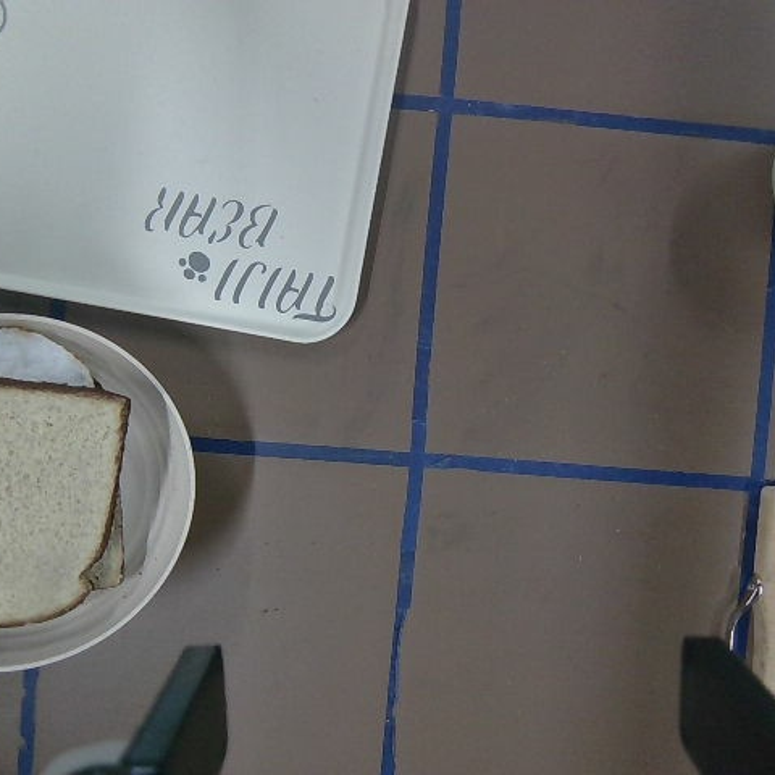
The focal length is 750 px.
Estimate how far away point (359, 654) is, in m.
0.51
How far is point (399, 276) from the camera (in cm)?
50.1
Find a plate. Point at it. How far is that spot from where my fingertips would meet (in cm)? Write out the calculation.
Where the fingertips would meet: at (447, 657), depth ~ 16.0 cm
Plate: at (171, 517), depth ~ 49.1 cm
Ahead = object depth - fingertip depth = 49.1 - 16.0 = 33.1 cm
Right of the fingertips ~ -15.6 cm
Down from the fingertips ~ 2.7 cm
Straight-line distance = sqrt(ahead**2 + right**2 + down**2) = sqrt(33.1**2 + (-15.6)**2 + 2.7**2) = 36.7 cm
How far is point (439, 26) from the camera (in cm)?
49.6
